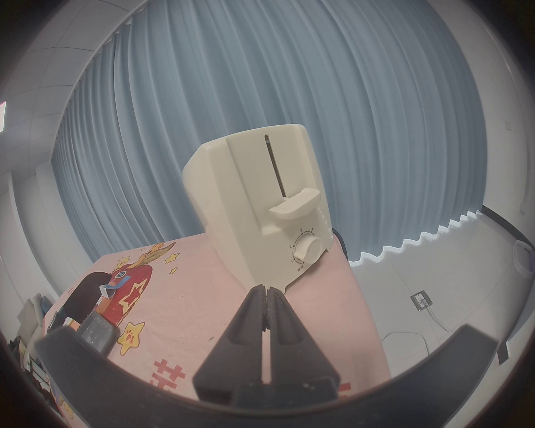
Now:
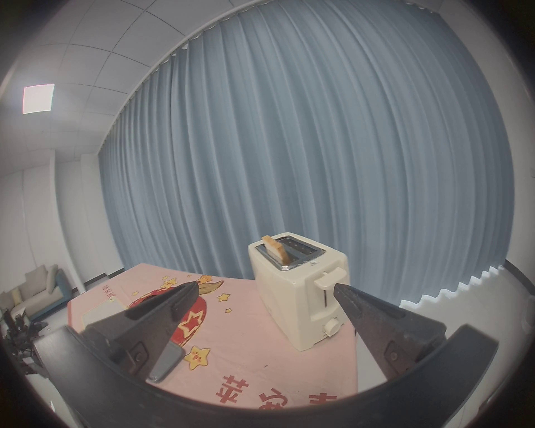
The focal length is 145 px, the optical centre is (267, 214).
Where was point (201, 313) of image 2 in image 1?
[144, 281]
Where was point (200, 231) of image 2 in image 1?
[159, 208]
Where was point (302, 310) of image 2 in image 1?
[235, 207]
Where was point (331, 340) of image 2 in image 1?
[313, 276]
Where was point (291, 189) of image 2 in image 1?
hidden
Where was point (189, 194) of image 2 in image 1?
[141, 169]
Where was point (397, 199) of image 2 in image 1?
[364, 137]
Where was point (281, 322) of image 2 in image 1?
[226, 259]
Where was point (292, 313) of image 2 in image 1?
[221, 221]
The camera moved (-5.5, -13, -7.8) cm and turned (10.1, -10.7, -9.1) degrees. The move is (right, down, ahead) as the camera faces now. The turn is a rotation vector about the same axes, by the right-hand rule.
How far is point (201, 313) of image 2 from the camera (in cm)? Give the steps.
Match in image 1: (144, 281)
Lens distortion: too large to triangulate
Depth: about 33.3 cm
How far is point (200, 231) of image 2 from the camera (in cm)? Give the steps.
Match in image 1: (159, 208)
Lens distortion: too large to triangulate
Depth: about 115.7 cm
